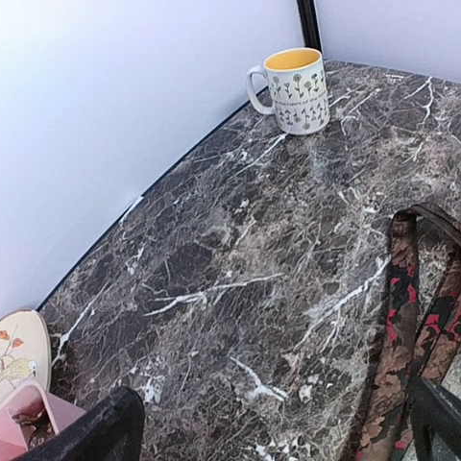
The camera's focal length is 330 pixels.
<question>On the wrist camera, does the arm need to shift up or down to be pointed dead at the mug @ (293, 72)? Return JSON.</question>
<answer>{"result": "up"}</answer>
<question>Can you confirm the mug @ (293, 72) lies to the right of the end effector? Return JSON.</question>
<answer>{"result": true}</answer>
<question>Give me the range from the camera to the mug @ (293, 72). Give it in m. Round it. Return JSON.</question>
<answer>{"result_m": 0.41}</answer>
